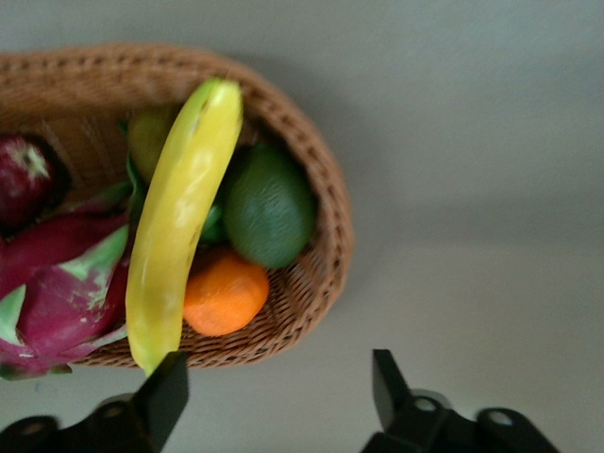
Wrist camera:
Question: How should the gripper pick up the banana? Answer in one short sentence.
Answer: Grip it gently around the middle so it doesn't get crushed.

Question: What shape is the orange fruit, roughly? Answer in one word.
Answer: Round

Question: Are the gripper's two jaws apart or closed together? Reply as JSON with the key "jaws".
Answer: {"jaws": "apart"}

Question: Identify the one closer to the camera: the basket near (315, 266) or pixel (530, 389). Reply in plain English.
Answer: The basket near (315, 266) is closer.

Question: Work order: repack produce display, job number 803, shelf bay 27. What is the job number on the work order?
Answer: Job number 803

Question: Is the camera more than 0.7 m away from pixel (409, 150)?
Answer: No.

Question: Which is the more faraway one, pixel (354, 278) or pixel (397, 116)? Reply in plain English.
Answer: It would be pixel (354, 278).

